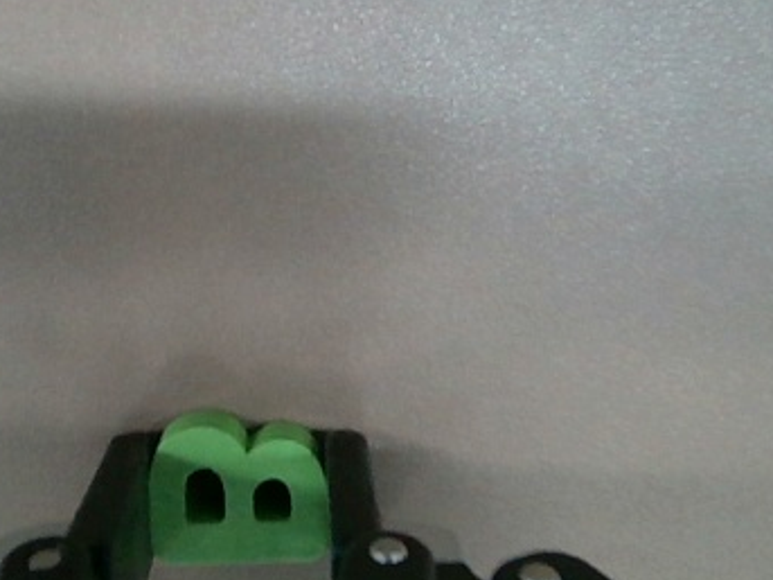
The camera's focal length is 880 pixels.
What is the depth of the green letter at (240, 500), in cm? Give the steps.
Physical span ≈ 2.3 cm
Edges: (240, 420), (240, 563)
Apparent span = 563 - 420 = 143 px
Distance from the camera = focal length * physical span / apparent span = 880 * 2.3 / 143 = 14.2 cm
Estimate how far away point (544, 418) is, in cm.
15.5
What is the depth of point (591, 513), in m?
0.16
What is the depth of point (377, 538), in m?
0.12
